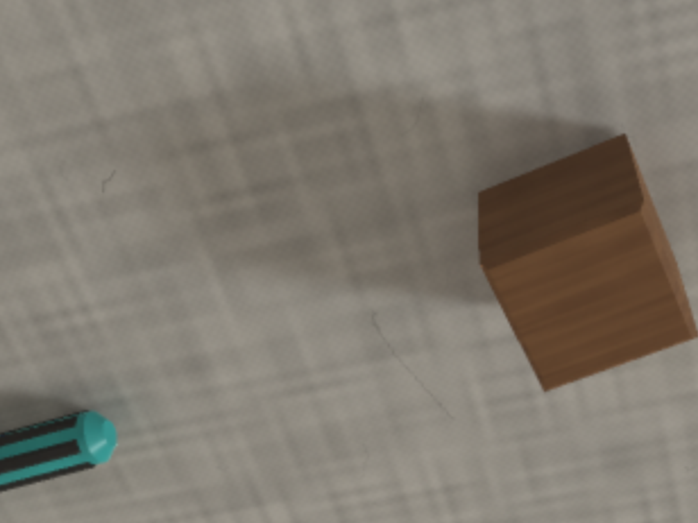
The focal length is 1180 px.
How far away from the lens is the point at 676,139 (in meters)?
0.234

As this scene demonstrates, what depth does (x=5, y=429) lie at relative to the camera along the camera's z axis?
285 mm

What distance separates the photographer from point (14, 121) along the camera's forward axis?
24.5cm

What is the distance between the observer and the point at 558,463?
0.908ft

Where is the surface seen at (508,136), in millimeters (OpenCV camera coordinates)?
(32, -25, 237)

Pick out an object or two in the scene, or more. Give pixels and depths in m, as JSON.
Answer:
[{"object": "block", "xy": [583, 266], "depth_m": 0.214}]

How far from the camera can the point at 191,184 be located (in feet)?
0.816

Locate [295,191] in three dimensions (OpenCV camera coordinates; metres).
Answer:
(-0.011, -0.014, 0.247)

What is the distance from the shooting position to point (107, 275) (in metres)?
0.261

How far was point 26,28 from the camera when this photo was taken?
23.6cm

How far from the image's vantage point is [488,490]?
282 mm
